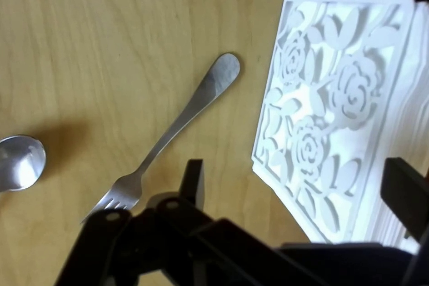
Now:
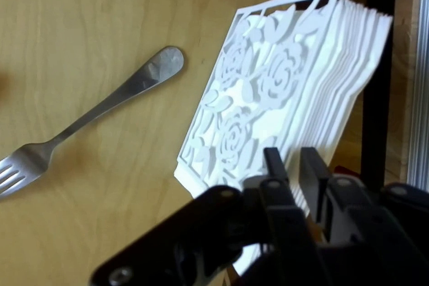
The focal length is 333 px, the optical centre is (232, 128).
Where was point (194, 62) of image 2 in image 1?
[250, 62]
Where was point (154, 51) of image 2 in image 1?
[209, 64]
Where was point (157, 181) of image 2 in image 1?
[237, 180]
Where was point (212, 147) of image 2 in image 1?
[287, 152]
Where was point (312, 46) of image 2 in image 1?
[390, 62]
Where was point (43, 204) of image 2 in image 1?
hidden
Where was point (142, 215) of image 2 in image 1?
[229, 212]
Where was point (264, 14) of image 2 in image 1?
[319, 7]
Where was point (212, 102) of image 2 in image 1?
[277, 102]
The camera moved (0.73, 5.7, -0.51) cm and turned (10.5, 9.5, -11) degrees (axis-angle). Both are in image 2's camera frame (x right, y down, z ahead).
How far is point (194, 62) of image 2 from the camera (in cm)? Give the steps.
In image 1: (250, 62)
Lens distortion: small
With the camera's turn undone = (250, 62) rotated by (-10.5, -9.5, 11) degrees = (201, 123)
Shift in y = 123 - 62 = 61 px
Pixels from centre = 123 - 128 = -5 px
Depth = (focal length × move down - pixels from centre × move ahead) / shift = (333 × 5.7 - (-5) × (-0.51)) / 61 = (1898.1 - 2.55) / 61 = 1895.55 / 61 = 31.1 cm
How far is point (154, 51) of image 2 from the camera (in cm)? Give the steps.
In image 1: (209, 64)
Lens distortion: small
With the camera's turn undone = (209, 64) rotated by (-10.5, -9.5, 11) degrees = (161, 116)
Shift in y = 116 - 51 = 65 px
Pixels from centre = 116 - 128 = -12 px
Depth = (focal length × move down - pixels from centre × move ahead) / shift = (333 × 5.7 - (-12) × (-0.51)) / 65 = (1898.1 - 6.12) / 65 = 1891.98 / 65 = 29.1 cm
